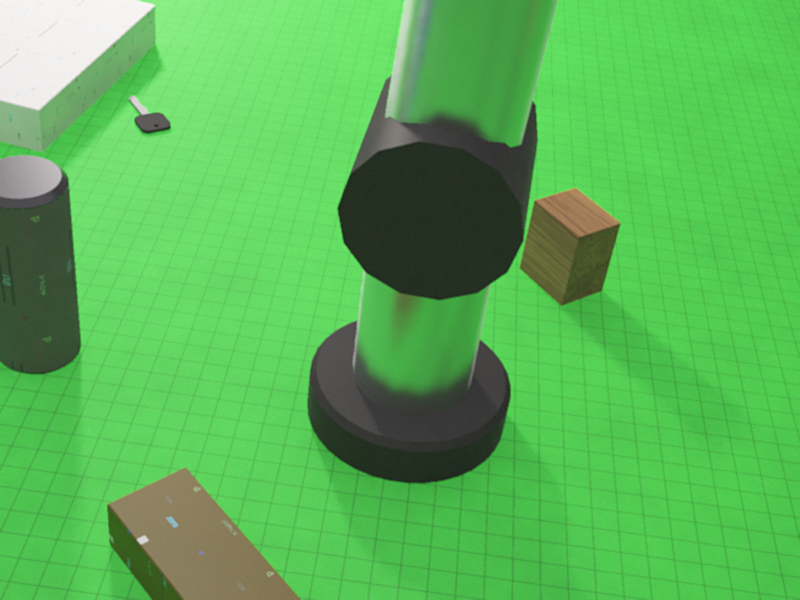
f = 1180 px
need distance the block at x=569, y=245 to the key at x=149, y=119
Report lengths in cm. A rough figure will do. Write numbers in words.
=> Thirty-eight centimetres.
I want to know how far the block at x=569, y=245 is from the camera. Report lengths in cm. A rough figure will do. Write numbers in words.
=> Eighty-three centimetres.
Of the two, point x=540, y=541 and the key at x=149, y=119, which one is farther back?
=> The key at x=149, y=119.
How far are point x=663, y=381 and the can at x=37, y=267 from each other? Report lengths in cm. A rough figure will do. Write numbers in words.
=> Forty-two centimetres.
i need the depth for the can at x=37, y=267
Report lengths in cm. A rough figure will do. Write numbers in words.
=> Sixty-nine centimetres.
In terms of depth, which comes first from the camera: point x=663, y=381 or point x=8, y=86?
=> Point x=663, y=381.
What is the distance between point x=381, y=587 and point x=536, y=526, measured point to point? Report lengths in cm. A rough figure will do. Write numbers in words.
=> Ten centimetres.
